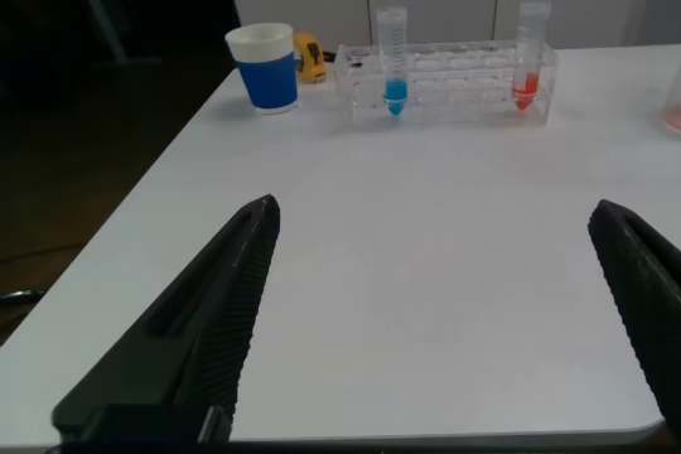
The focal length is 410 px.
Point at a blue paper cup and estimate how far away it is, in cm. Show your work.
Position in the image: (261, 46)
Endpoints: (258, 25), (265, 113)
Size in pixels = √((265 - 258)² + (113 - 25)²) = 88 px
Real size ≈ 10.6 cm
Depth = focal length · real size / size in pixels = 410 · 10.6 / 88 = 49.4 cm
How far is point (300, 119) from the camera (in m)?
0.500
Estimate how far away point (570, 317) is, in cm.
26.7
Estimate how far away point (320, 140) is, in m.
0.459
